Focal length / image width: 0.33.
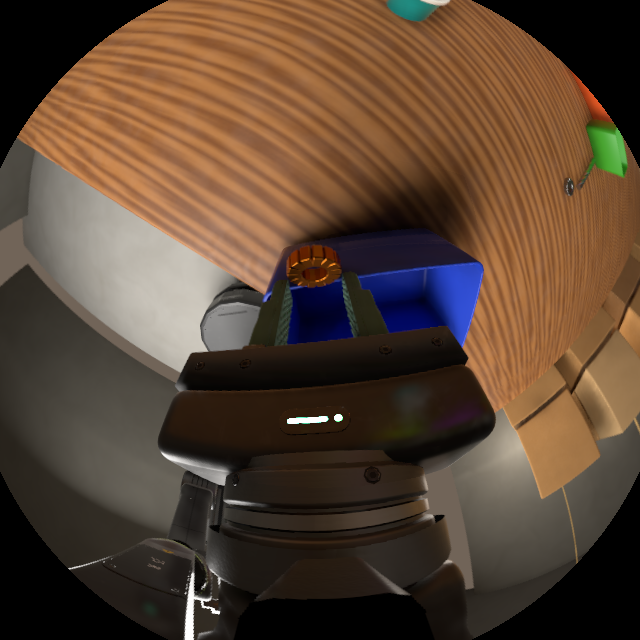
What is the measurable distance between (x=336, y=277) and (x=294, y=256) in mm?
37

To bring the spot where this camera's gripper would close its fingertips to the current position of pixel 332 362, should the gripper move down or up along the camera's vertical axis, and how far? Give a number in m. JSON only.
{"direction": "down", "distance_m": 0.039}

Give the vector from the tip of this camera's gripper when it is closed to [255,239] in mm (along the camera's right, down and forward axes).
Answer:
(-87, -86, 111)

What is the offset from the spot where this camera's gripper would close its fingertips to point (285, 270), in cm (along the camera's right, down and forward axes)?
(-3.2, -2.4, 4.5)

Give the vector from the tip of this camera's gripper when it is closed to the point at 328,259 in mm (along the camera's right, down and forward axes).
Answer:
(8, -15, -25)

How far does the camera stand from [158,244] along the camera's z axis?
97.1 centimetres

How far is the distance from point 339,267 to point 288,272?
3.6cm

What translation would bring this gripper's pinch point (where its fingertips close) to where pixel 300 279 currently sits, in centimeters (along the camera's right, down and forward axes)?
(-1.2, -0.5, -0.5)

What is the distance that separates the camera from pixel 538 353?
48.4 cm

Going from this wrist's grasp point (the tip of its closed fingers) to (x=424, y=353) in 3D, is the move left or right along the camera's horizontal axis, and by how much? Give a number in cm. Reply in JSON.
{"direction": "right", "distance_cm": 3.9}

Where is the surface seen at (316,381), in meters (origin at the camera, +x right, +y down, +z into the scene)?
(-0.001, 0.019, 0.065)

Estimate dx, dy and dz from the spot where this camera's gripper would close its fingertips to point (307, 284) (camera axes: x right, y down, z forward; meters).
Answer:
(-0.007, -0.003, 0.003)

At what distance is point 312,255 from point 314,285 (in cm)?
3.5

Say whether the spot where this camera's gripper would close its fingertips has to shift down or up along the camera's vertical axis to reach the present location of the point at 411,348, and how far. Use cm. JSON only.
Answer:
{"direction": "down", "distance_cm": 3.5}

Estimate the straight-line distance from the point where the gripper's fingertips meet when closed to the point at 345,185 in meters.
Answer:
0.165

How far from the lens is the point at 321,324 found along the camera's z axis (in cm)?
33.5

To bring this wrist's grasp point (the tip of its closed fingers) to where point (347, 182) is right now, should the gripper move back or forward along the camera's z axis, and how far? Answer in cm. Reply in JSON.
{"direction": "forward", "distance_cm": 6.8}

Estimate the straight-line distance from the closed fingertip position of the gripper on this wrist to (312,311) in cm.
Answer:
18.4

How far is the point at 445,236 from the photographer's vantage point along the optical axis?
0.271m

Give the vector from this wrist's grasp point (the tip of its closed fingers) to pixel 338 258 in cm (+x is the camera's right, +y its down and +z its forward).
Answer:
(1.6, -1.8, -1.5)
